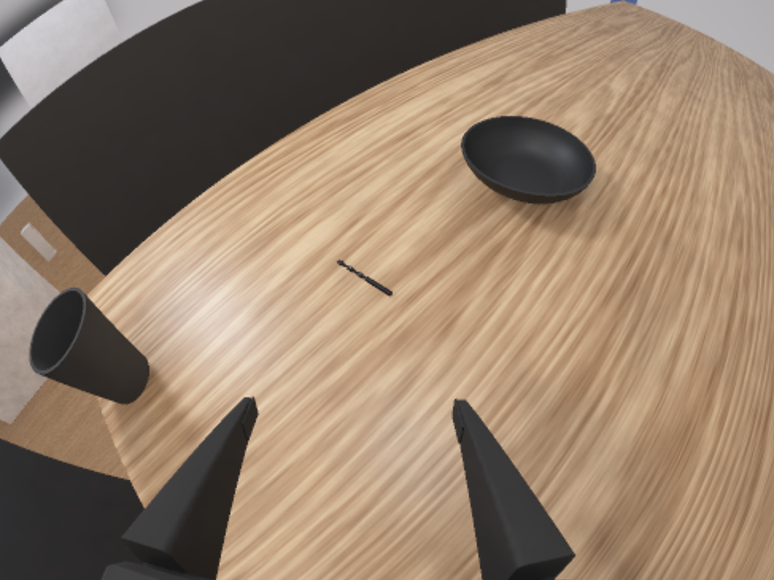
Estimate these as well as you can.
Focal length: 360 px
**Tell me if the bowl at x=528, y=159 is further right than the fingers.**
yep

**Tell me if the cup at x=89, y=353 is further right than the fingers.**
nope

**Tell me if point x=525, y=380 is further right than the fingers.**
yep

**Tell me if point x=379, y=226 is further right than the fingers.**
yep

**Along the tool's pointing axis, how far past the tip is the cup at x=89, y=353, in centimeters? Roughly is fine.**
approximately 5 cm

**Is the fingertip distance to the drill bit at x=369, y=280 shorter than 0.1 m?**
nope

